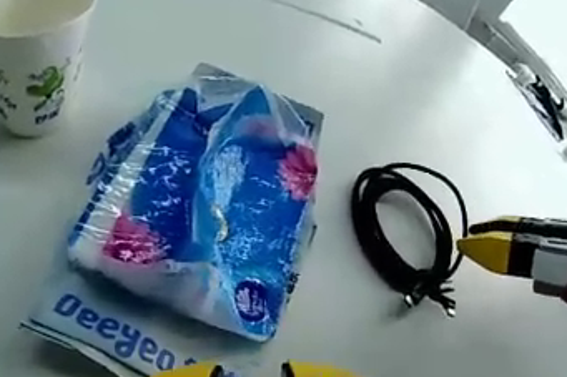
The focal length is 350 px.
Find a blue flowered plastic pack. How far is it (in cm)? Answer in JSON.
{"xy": [197, 221], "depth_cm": 15.1}
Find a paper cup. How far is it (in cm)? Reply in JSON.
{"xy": [30, 22], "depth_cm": 15.6}
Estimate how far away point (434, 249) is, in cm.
27.1
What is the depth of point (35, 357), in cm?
12.8
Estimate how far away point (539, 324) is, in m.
0.293
